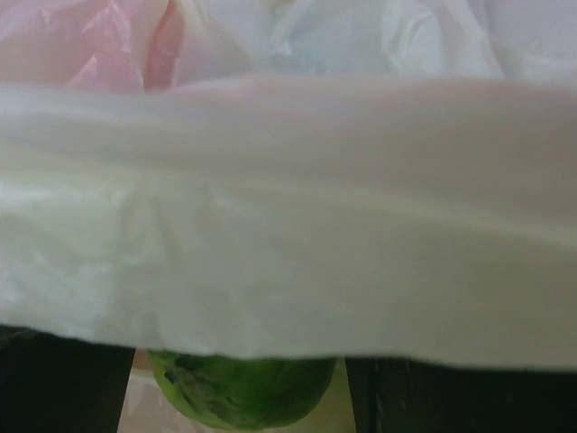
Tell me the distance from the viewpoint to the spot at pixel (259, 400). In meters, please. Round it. 0.10 m
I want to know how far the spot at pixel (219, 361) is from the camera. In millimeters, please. 104 mm
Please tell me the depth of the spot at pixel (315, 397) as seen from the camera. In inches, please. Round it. 4 in
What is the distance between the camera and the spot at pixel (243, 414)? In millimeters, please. 105 mm
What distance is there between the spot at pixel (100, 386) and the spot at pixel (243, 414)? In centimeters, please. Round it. 4 cm
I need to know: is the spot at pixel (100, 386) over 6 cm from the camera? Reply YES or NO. YES
